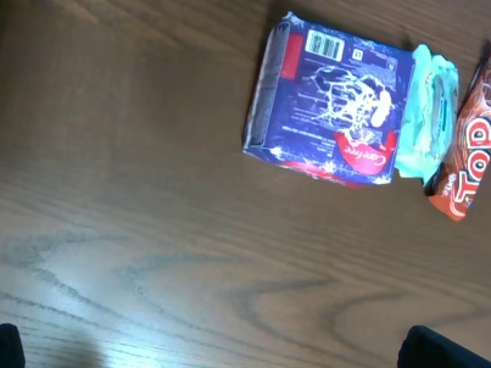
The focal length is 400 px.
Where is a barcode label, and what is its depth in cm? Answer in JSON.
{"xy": [324, 44], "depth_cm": 32.7}
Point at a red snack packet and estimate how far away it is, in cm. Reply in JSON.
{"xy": [455, 183], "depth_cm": 39.7}
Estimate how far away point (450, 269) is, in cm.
43.1
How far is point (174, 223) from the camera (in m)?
0.37
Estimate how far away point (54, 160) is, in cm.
35.1
